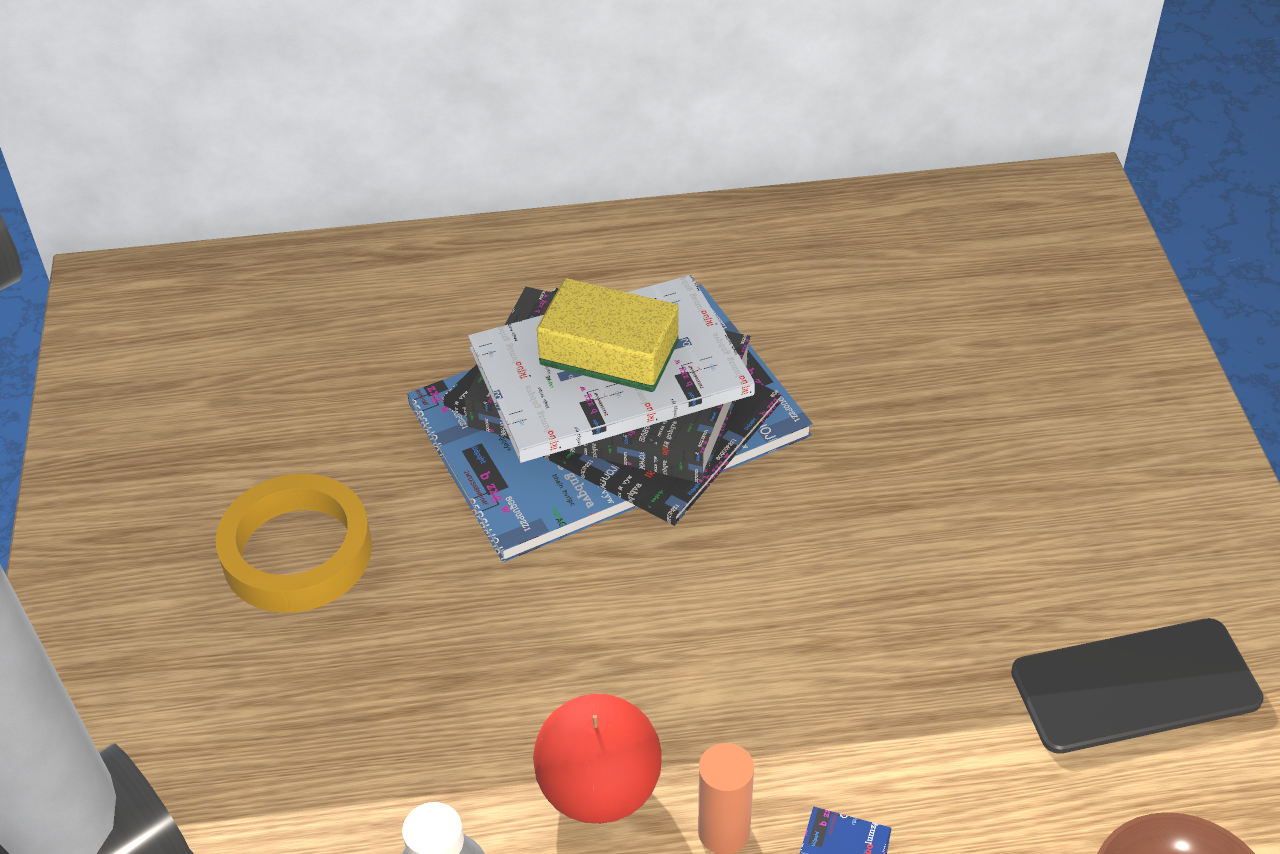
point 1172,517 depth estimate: 47 inches
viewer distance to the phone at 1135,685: 43 inches
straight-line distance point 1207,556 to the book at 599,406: 17 inches
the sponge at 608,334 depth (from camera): 47 inches
